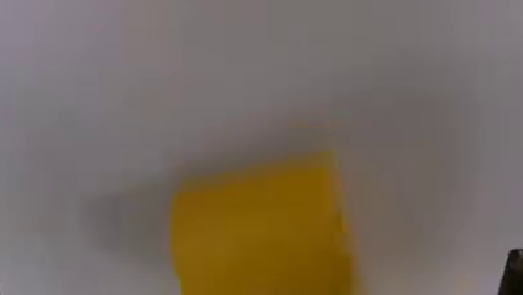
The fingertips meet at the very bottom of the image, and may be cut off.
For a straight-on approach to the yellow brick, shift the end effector 0.1 inches to the right and 0.4 inches up.
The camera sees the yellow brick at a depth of 3.4 inches.
